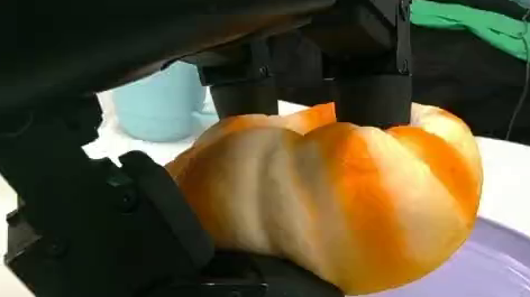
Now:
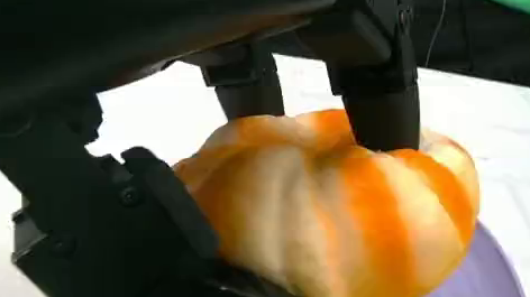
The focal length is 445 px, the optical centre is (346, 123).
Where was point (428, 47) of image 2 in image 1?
[509, 122]
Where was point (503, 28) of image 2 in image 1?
out of view
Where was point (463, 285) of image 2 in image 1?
out of view
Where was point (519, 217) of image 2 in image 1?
out of view
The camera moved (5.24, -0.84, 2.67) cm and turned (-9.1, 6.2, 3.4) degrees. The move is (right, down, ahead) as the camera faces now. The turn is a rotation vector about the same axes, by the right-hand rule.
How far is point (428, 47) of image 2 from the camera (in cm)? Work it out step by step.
In image 1: (509, 122)
Lens distortion: small
Corrected for the turn = (509, 122) rotated by (9.1, -6.2, -3.4) degrees = (456, 44)
Parallax in x = 456 − 428 = 28 px
Pixels from centre = 456 − 346 = 110 px
Depth = (focal length × move right − pixels from centre × move ahead) / parallax = (445 × 5.24 − 110 × 2.67) / 28 = (2331.8 − 293.7) / 28 = 2038.1 / 28 = 72.8 cm
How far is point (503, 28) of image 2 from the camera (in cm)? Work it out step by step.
In image 1: out of view, so can't triangulate
Depth ≈ 70.5 cm
